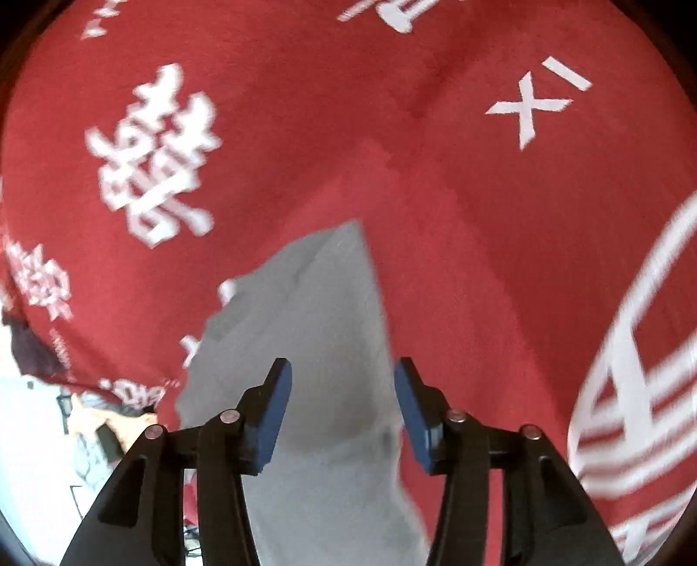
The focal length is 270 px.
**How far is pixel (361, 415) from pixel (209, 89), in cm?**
About 30.2cm

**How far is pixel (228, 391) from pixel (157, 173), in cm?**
About 27.5cm

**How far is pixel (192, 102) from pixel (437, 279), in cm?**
About 26.7cm

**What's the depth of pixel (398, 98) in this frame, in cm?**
About 20.1cm

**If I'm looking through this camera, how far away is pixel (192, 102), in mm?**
About 174mm

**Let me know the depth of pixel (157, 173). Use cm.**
About 21.5cm

